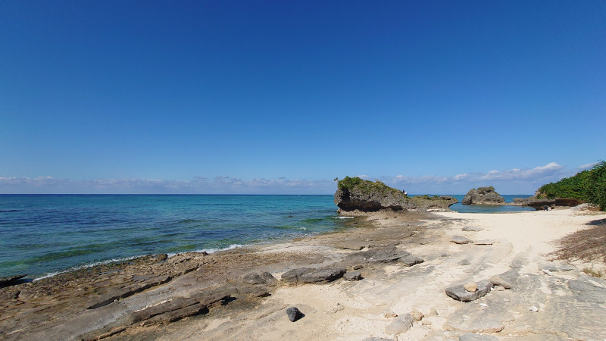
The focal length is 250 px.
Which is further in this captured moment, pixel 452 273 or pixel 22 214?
pixel 22 214

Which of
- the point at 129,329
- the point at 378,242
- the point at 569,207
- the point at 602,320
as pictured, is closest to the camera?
the point at 602,320

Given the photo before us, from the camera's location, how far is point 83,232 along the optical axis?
21188mm

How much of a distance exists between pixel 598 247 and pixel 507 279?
174 inches

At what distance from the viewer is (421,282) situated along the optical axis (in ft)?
26.5

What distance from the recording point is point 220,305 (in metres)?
7.32

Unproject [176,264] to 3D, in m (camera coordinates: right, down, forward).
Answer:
(-6.16, 4.57, 12.21)

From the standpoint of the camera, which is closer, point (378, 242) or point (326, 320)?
point (326, 320)

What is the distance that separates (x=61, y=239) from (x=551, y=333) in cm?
2620

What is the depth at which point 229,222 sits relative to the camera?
2984cm

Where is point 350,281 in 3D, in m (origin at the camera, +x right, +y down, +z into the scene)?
(1.67, 3.92, 8.83)

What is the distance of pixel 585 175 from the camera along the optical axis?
16469 mm

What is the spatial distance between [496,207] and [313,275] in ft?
193

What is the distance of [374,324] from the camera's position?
569 centimetres

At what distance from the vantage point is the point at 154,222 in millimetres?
29234

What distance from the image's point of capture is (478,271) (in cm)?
867

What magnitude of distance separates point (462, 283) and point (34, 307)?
43.5 ft

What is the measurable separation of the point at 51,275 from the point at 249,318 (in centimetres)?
1096

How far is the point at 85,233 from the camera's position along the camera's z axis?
20500mm

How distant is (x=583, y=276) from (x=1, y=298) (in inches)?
724

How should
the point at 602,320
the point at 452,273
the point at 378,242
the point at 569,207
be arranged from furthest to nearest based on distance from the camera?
the point at 569,207 → the point at 378,242 → the point at 452,273 → the point at 602,320

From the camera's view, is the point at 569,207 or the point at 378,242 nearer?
the point at 378,242

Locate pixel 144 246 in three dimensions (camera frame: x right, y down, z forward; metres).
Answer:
(-10.51, 5.04, 16.56)
